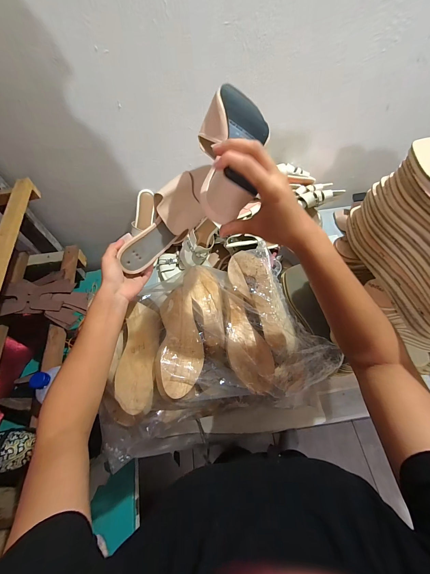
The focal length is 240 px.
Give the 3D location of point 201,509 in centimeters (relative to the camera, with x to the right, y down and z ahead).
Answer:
(-4.0, 68.4, 74.2)

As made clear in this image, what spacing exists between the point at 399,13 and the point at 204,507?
1344 mm

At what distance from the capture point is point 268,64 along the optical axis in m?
0.562

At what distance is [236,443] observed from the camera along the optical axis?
1197 millimetres

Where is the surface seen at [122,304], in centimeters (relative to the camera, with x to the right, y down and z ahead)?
(-15.2, 2.9, 39.5)

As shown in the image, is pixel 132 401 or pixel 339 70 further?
pixel 339 70

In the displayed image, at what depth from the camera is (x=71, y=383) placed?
33.6 centimetres

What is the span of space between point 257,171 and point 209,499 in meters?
0.929

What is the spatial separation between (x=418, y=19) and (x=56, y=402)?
1.001 meters

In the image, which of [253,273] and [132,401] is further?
[253,273]

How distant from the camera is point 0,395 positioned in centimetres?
73.7

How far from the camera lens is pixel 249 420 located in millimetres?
566

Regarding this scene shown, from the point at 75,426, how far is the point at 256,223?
1.168ft

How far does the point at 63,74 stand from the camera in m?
0.519

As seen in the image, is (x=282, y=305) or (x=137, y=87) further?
(x=137, y=87)

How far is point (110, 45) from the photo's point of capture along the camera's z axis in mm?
494

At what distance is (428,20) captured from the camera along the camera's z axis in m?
0.526

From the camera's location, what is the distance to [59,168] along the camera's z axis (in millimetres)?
822

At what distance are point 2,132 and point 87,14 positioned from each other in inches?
15.54

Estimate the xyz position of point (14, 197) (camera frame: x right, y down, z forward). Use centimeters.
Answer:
(-47.9, -21.4, 57.6)

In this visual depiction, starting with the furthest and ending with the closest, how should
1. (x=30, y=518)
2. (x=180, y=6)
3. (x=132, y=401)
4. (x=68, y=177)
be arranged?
(x=68, y=177) > (x=180, y=6) > (x=132, y=401) > (x=30, y=518)

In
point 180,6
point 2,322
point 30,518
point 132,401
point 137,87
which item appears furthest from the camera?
point 2,322

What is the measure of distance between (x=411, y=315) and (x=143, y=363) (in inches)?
16.07
